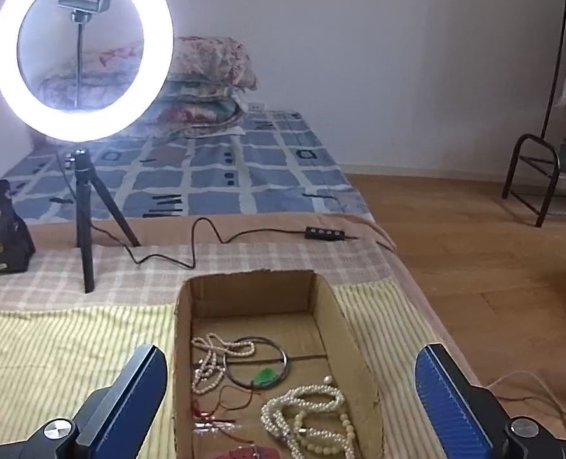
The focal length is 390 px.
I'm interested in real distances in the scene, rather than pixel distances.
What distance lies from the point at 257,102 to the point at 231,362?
1461mm

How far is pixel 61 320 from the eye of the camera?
0.445 meters

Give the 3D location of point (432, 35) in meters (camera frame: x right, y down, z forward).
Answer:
(0.696, -0.926, 1.592)

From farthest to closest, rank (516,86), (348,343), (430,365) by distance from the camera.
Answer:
(516,86)
(348,343)
(430,365)

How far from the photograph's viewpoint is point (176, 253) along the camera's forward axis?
1.986ft

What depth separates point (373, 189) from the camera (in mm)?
1752

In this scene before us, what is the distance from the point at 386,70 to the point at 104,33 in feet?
4.019

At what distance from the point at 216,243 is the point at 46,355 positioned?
331 mm

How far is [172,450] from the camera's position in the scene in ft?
1.023

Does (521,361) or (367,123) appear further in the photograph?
(367,123)

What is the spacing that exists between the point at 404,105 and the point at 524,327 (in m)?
1.205

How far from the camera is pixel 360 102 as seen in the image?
1.738m

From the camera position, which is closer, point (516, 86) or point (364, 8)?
point (364, 8)

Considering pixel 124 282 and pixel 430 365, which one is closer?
pixel 430 365

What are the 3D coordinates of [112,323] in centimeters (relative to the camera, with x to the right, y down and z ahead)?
(-21.5, 11.7, 45.0)

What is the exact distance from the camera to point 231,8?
4.786 ft

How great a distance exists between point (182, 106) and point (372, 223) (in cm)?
76.6

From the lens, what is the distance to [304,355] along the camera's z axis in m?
0.423

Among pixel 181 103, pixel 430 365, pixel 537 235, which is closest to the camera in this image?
pixel 430 365

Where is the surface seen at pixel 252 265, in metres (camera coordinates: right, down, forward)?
(-0.047, 0.054, 0.593)

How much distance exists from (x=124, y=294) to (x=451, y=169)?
1.880 m

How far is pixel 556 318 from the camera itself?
981 millimetres

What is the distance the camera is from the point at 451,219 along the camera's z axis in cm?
153.5
